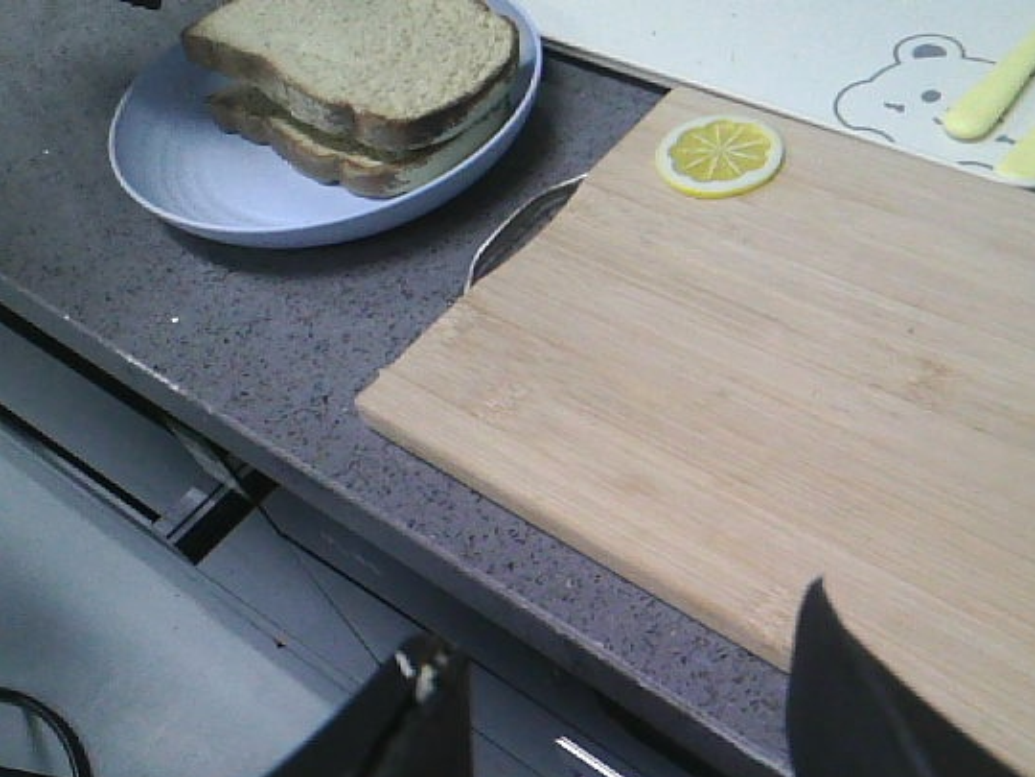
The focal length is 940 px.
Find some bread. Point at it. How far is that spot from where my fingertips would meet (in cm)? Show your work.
Where the fingertips would meet: at (627, 697), depth ≈ 11.7 cm
Bread: at (390, 75), depth ≈ 44.8 cm
Forward = object depth - fingertip depth = 44.8 - 11.7 = 33.1 cm
Right of the fingertips ≈ -10.4 cm
Down from the fingertips ≈ -20.3 cm
Straight-line distance = √(forward² + right² + down²) = √(33.1² + (-10.4)² + (-20.3)²) = 40.2 cm
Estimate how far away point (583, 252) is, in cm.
41.4
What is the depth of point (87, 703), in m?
1.280
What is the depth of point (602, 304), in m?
0.394
